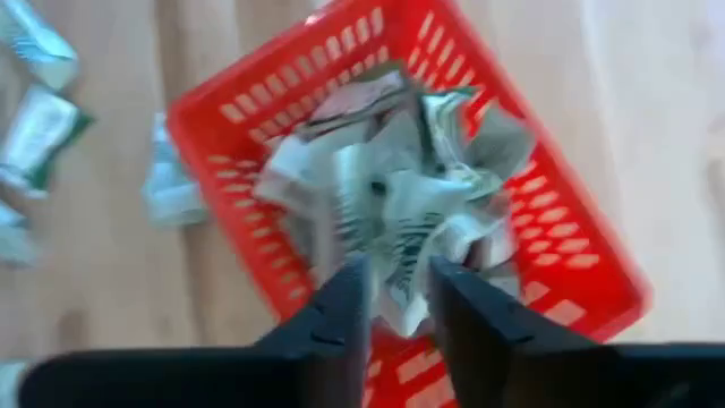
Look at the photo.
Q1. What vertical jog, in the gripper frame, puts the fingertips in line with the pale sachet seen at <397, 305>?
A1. down: 2.3 centimeters

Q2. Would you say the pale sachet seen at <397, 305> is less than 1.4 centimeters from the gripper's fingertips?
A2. no

